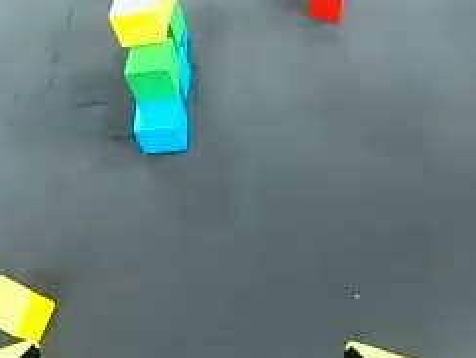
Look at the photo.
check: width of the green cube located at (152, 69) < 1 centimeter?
no
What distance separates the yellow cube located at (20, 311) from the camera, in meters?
I'd say 0.228 meters.
